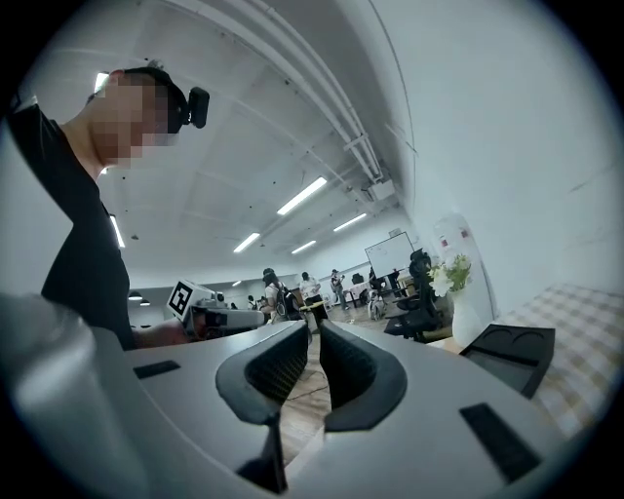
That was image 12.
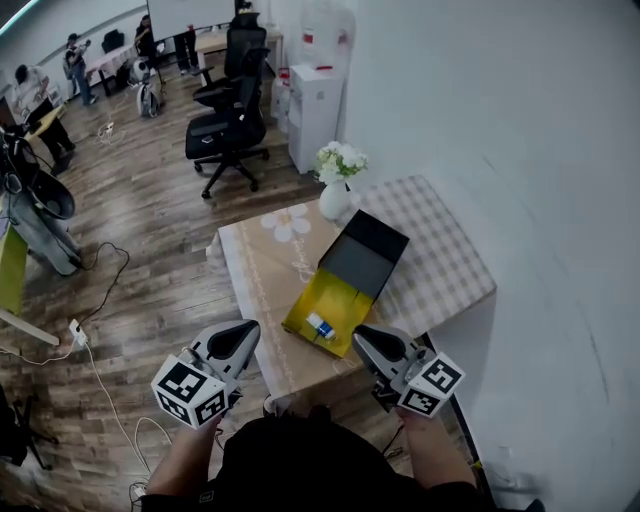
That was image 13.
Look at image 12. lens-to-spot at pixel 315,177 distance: 3.43 metres
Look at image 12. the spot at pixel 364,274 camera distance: 5.36 metres
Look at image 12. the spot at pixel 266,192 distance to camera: 3.47 metres
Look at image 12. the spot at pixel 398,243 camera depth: 3.54 metres
